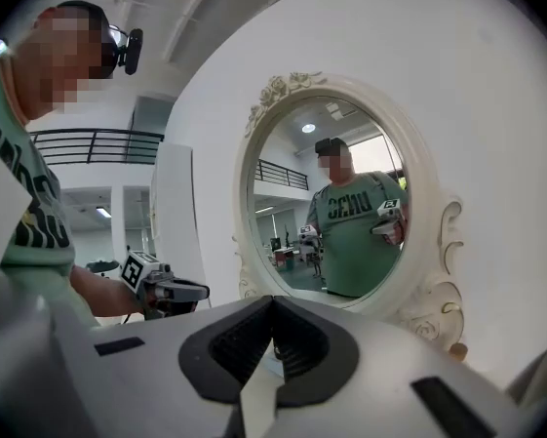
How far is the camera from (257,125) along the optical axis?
1.408 ft

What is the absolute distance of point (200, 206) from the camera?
0.897 m

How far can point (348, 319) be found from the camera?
67 millimetres

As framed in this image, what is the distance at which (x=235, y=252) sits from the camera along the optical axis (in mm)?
536

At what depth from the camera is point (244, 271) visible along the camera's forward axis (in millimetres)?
519

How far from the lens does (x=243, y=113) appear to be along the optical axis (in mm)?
527

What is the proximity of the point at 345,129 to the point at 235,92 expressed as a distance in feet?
1.904

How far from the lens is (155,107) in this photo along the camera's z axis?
290.9cm

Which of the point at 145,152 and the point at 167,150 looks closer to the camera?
the point at 167,150

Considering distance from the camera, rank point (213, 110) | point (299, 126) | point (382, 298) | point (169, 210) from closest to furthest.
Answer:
point (382, 298), point (299, 126), point (213, 110), point (169, 210)

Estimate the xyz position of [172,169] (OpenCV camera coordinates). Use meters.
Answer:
(-0.733, -0.369, 0.918)

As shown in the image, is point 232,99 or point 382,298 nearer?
point 382,298

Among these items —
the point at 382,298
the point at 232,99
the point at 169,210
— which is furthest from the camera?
the point at 169,210

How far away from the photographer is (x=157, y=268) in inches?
9.67

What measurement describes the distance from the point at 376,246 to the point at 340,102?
1.101 ft

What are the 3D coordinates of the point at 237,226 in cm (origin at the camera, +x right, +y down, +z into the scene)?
(-12.9, 2.7, 51.6)

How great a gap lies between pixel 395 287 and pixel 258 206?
44.8 centimetres

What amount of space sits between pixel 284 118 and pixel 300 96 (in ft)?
0.319

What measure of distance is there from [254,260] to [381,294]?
370 millimetres

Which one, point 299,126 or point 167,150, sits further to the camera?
point 167,150

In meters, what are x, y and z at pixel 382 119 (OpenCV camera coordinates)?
(0.201, -0.185, 0.208)

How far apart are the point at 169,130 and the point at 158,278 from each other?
3.336 m

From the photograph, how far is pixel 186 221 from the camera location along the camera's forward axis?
946 millimetres
